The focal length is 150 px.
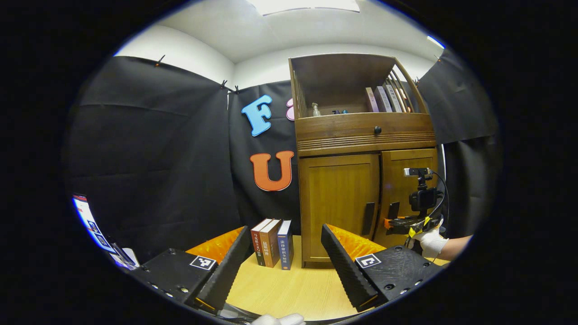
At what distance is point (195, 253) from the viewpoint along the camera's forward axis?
75 millimetres

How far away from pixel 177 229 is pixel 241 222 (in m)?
0.543

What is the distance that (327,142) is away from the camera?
44.3 centimetres

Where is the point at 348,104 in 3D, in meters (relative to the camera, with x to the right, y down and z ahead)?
(0.371, -0.419, 0.747)

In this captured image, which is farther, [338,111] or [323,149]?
[338,111]

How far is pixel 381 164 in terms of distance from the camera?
0.402m

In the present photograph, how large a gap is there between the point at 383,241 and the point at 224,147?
1071 millimetres

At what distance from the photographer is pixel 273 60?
129.2cm

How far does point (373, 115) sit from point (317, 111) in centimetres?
43.7

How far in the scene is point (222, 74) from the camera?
126.5cm

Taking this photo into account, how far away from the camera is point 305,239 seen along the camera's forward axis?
487 millimetres

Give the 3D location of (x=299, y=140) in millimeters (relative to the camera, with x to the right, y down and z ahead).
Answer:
(40, -91, 468)

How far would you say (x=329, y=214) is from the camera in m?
0.457

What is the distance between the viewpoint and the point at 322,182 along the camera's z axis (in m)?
0.459

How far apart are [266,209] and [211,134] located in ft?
2.274

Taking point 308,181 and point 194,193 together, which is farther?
point 194,193

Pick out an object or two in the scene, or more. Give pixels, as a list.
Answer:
- table [289,289]

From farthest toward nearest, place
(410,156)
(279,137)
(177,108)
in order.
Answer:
(279,137)
(177,108)
(410,156)
